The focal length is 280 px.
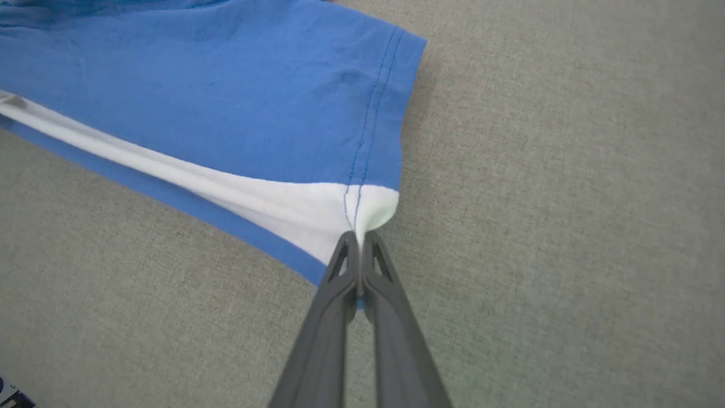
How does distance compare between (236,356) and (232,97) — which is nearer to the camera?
(236,356)

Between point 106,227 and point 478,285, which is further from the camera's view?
point 106,227

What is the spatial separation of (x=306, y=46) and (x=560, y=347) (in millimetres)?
207

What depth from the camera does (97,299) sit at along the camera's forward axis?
14.8 centimetres

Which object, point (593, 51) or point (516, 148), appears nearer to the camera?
point (516, 148)

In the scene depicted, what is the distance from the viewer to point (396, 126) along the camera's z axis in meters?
0.148

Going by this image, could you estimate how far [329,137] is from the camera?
145 mm

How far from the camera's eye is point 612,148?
14.8 centimetres

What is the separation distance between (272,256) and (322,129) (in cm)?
7.2

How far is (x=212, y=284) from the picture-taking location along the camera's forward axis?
14.2 cm

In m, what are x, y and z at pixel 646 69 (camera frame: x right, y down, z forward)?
(0.183, -0.099, 0.167)

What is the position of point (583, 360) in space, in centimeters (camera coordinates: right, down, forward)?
(9.7, 6.0, 11.7)

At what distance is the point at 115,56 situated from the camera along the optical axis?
0.180 meters

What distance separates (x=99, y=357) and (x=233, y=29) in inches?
8.21

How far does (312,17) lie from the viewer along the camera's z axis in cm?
16.8

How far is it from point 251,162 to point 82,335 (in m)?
0.133

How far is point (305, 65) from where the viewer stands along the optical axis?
0.162m

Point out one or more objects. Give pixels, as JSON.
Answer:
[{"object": "leg hem", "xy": [363, 218]}]
